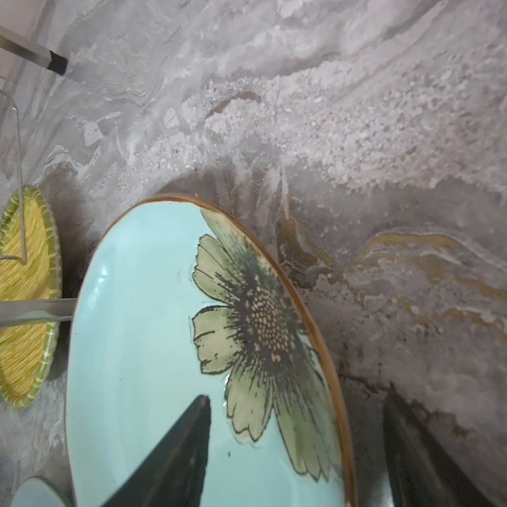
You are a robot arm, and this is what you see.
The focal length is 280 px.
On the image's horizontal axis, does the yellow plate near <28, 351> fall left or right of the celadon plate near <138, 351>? left
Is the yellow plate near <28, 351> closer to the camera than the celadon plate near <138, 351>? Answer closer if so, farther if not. farther
